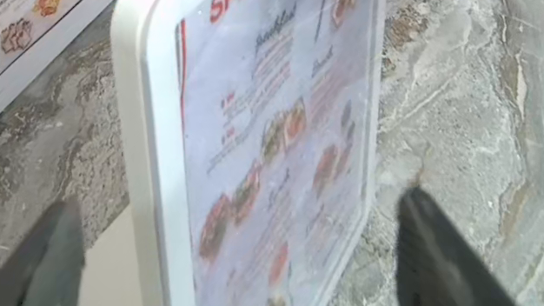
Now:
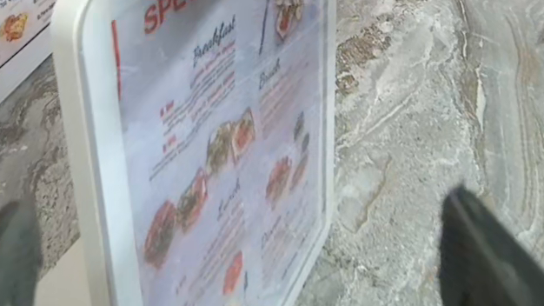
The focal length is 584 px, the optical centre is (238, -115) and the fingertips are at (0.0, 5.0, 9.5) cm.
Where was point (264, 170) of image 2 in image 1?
[312, 159]
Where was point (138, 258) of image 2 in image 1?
[192, 251]
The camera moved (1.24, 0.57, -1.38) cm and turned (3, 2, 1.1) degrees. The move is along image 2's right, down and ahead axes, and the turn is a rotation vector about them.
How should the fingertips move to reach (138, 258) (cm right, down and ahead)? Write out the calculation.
In image 1: (192, 251)
Lens distortion: small
Without the rotation = (192, 251) rotated by (-3, -2, -1.1) degrees = (177, 297)
Shift in x = 177 - 138 = 39 px
Pixels from centre = 177 - 238 = -61 px
Depth = (focal length · move right - pixels from centre · move ahead) / shift = (584 · 1.24 - (-61) · (-1.38)) / 39 = (724.16 - 84.18) / 39 = 639.98 / 39 = 16.4 cm
Right of the camera ≈ -2.8 cm
Down from the camera ≈ 9.8 cm
Offset = (right, down, depth) - fingertips = (-2.8, 9.8, 16.4) - (0.0, 5.0, 9.5) = (-2.8, 4.8, 6.9) cm
Is that point where the fingertips would close? no
